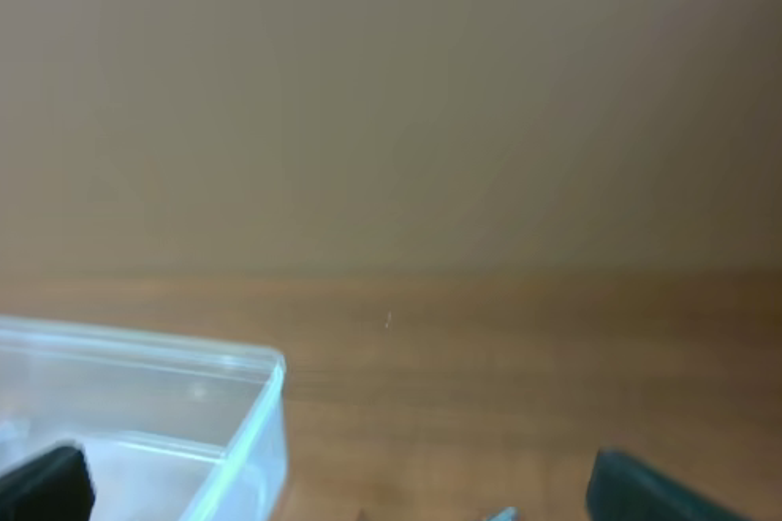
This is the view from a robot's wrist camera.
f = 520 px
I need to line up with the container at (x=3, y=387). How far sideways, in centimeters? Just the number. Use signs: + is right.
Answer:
-28.3
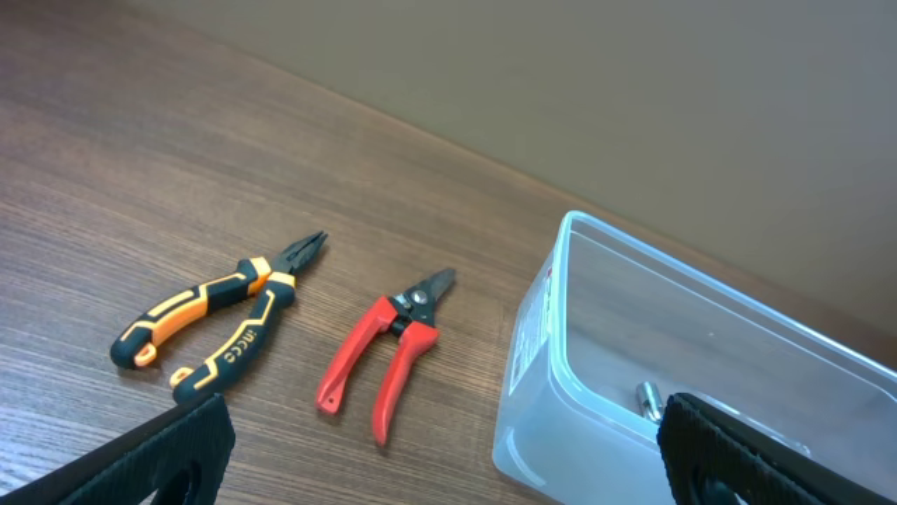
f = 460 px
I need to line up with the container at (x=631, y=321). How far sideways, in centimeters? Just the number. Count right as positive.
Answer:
+14.7
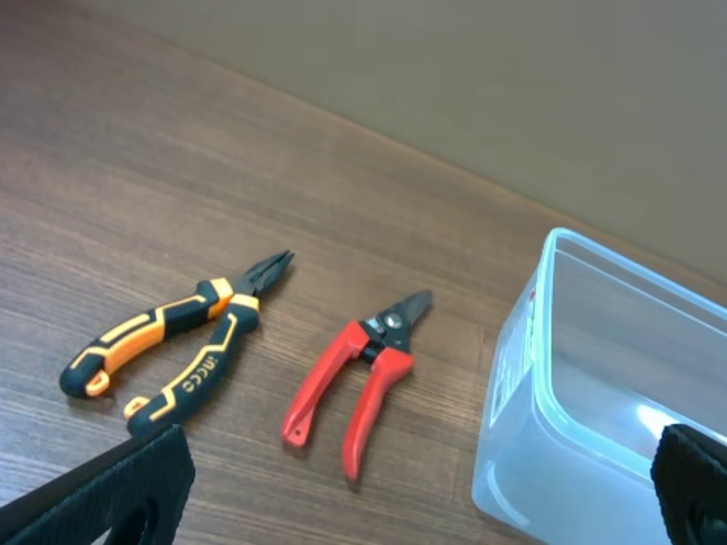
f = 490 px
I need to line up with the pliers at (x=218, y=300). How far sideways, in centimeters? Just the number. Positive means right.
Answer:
-12.1
